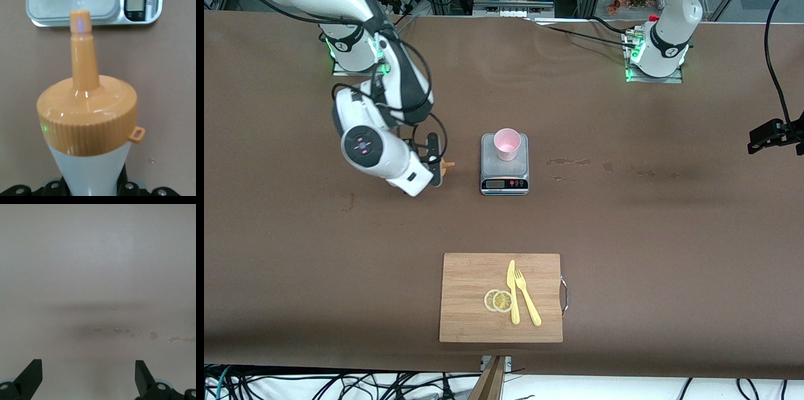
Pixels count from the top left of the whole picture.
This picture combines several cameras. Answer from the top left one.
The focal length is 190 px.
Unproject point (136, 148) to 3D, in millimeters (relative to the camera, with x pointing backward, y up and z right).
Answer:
(-297, -80, 61)

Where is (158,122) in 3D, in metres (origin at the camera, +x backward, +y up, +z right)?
(-0.282, -0.037, 0.091)

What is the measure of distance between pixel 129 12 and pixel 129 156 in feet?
0.716

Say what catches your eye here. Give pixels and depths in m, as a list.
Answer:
- sauce [86,131]: 0.074 m

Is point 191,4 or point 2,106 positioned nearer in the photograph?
point 191,4

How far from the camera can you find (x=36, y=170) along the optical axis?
1.213ft

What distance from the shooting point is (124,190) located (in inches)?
4.34

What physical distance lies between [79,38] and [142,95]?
0.687 feet

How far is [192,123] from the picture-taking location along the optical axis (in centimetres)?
26.5

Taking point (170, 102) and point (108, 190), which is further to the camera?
point (170, 102)

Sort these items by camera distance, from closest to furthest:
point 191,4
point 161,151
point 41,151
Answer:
1. point 191,4
2. point 161,151
3. point 41,151

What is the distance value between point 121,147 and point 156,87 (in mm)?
211

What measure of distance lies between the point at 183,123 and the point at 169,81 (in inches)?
2.56

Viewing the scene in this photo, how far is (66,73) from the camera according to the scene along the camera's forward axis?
0.327 m

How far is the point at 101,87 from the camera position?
92mm

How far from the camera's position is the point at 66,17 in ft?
0.909

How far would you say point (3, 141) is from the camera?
391mm

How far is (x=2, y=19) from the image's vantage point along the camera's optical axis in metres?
0.362
